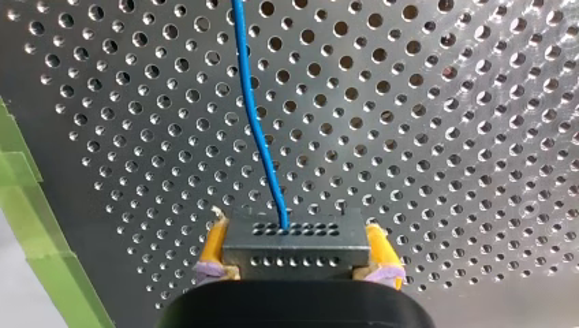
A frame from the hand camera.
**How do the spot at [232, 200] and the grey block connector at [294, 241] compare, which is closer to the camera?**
the grey block connector at [294, 241]

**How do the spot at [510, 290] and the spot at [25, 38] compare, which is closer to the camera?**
the spot at [25, 38]

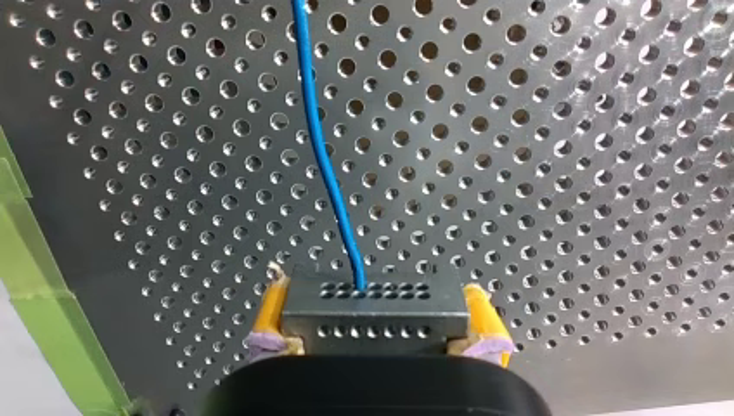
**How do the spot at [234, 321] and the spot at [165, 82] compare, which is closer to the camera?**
the spot at [165, 82]

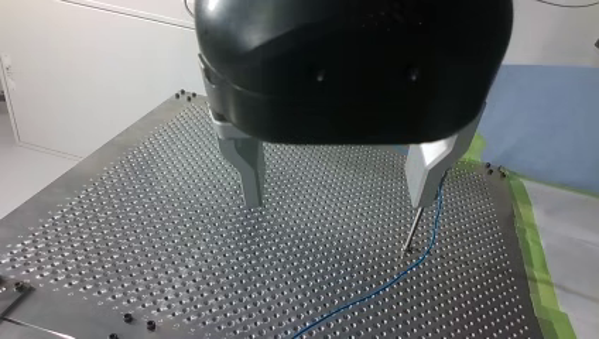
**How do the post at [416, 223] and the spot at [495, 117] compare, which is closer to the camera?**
the post at [416, 223]

